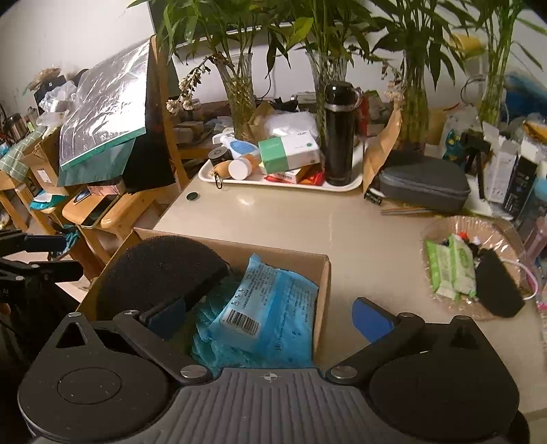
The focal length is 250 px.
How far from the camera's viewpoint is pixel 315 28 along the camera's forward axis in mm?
418

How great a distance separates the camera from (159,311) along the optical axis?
0.324 feet

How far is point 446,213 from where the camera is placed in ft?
1.561

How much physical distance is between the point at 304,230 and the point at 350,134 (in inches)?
9.06

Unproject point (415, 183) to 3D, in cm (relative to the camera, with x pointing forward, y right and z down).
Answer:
(44.5, 28.9, -10.8)

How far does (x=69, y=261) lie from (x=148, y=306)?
3.43 inches

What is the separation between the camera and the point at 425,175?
0.452 meters

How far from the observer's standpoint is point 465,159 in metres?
0.512

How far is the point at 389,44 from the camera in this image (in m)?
0.409

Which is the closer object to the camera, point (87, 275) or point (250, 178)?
point (250, 178)

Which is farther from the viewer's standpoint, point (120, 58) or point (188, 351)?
point (120, 58)

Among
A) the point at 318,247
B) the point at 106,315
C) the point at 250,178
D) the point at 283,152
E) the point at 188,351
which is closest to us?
the point at 106,315

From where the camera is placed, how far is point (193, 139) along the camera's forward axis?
1.067m

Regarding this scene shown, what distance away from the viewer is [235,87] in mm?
629

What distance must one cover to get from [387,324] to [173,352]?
3.13 inches

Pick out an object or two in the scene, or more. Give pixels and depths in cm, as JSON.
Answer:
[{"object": "crinkly light-blue plastic wipes pack", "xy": [270, 307], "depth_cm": 20.0}, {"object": "open brown cardboard box", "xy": [325, 273], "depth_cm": 23.7}]

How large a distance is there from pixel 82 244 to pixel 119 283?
102.4 centimetres

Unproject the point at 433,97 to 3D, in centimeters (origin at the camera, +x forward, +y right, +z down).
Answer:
(81.1, 69.6, -59.8)
